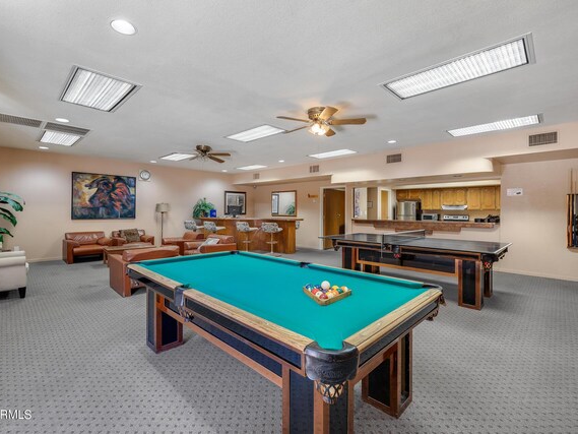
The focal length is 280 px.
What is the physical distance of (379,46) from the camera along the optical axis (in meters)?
2.43

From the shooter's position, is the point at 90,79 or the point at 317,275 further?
the point at 90,79

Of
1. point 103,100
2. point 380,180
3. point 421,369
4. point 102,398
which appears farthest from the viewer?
point 380,180

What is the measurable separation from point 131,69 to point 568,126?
20.7 ft

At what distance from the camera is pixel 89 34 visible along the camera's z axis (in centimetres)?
224

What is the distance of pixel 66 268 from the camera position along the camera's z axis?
19.9 ft

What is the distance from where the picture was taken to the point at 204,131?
5.09 meters

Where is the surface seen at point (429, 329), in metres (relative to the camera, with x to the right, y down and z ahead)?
(1.55, 1.25, 3.12)

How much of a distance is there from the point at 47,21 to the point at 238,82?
1.63 meters

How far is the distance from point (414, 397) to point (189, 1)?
3.16 metres

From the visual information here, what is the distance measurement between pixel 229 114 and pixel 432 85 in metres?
2.71

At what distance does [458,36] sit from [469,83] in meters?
1.08

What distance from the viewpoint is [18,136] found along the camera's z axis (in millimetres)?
5481

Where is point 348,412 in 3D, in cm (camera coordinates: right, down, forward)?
(27, 89, 128)

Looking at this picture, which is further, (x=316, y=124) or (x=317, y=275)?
(x=316, y=124)

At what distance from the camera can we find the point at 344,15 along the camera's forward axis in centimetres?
206

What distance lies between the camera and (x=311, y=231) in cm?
962

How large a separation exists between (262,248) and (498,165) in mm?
6234

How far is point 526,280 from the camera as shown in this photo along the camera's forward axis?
17.3 feet

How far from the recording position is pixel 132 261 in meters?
3.89

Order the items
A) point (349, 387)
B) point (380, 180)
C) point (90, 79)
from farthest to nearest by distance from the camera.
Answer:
point (380, 180) > point (90, 79) > point (349, 387)

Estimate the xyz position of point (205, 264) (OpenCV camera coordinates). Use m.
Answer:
(-0.83, 0.48, 2.78)

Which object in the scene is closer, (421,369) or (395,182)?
(421,369)
